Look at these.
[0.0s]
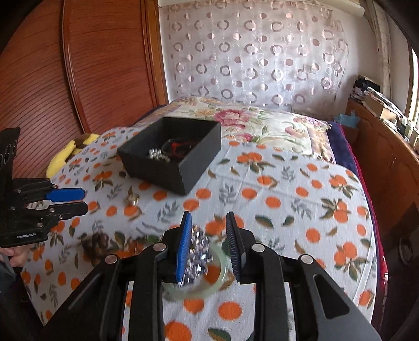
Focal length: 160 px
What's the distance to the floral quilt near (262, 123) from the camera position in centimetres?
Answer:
98.5
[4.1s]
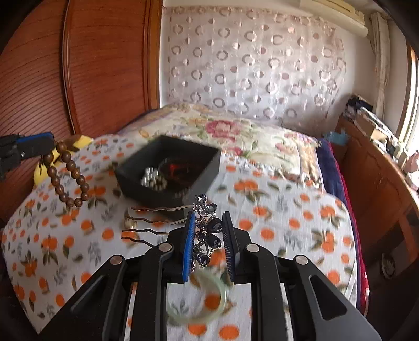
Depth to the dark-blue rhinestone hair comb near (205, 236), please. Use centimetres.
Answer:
11.9
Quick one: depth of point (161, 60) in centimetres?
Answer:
176.1
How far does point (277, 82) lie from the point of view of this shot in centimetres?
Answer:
154.9
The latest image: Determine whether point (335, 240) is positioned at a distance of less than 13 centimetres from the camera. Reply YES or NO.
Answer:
NO.
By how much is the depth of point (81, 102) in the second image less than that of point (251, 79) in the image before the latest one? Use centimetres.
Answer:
102.8
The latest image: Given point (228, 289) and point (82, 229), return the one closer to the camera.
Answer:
point (228, 289)
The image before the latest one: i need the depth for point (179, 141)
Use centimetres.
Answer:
30.8
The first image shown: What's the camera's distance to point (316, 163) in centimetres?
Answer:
25.1
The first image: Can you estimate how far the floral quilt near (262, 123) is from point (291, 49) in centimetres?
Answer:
125.2
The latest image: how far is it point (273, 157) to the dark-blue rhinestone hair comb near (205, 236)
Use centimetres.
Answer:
85.1
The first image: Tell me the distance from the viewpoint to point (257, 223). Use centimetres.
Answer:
18.2
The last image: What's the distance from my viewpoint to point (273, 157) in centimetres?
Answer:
86.6
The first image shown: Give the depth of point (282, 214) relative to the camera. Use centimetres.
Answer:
18.6
